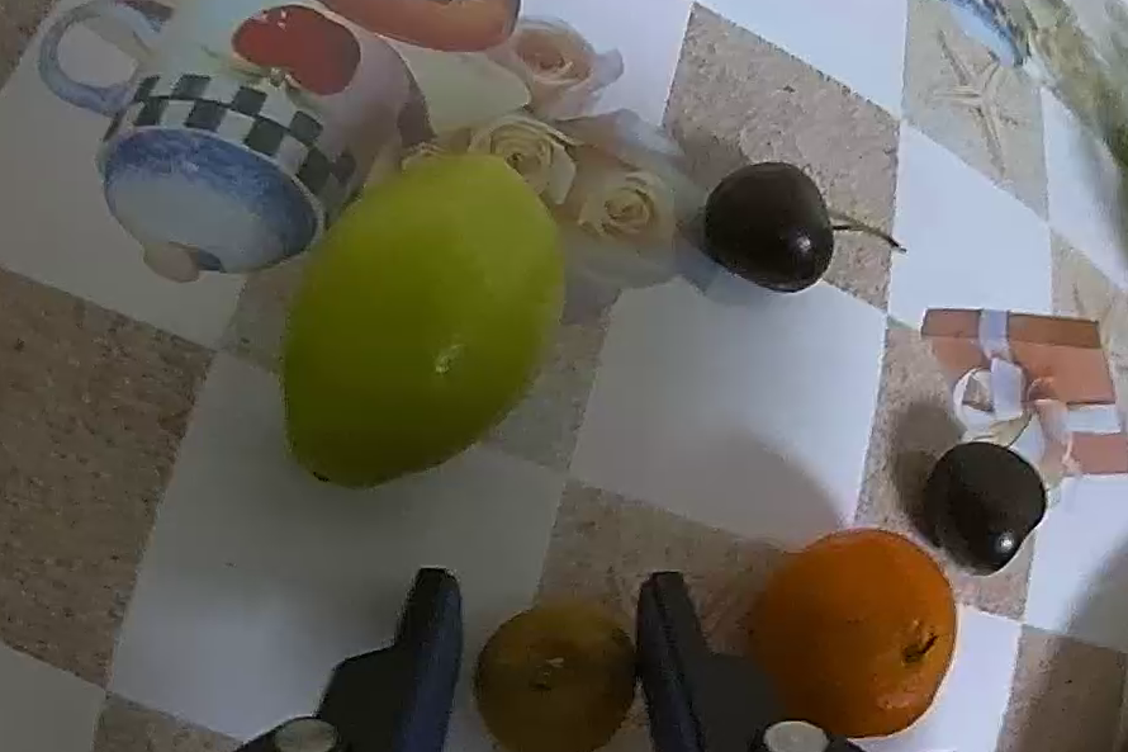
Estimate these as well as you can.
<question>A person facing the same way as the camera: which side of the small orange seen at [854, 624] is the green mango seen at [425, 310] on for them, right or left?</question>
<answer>left</answer>
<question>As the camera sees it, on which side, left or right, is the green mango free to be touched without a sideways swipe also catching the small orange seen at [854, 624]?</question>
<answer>left</answer>
